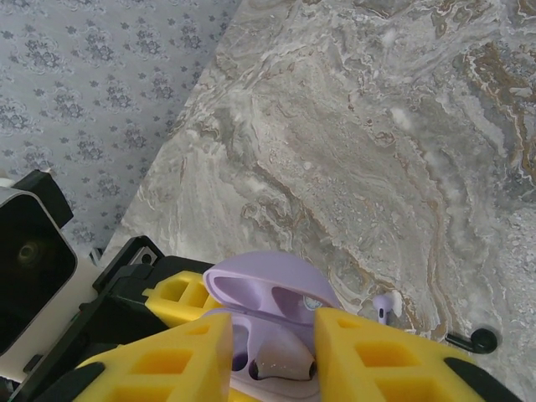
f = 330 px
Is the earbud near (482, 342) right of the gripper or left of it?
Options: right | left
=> right
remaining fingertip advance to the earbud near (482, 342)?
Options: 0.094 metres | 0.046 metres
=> 0.094 metres
